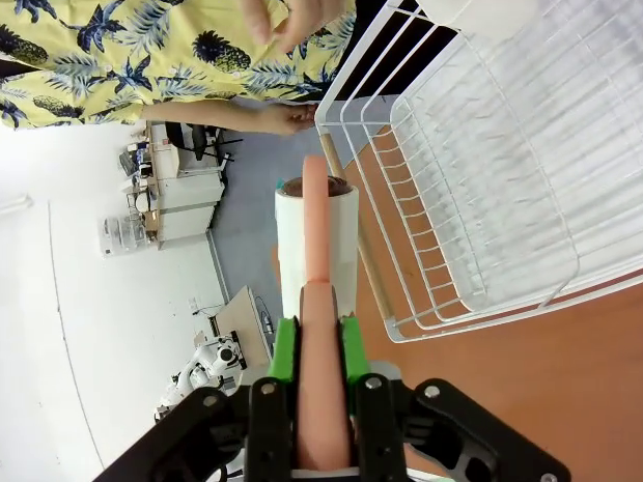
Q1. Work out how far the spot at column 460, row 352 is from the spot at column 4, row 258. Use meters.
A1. 5.515 m

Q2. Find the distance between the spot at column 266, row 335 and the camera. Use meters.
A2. 1.871 m

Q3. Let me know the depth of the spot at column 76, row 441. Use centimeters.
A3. 343.0 cm

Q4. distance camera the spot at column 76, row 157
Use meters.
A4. 3.990 m

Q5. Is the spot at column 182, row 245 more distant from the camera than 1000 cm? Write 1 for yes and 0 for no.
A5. 0

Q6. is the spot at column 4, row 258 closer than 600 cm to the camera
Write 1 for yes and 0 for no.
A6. 1

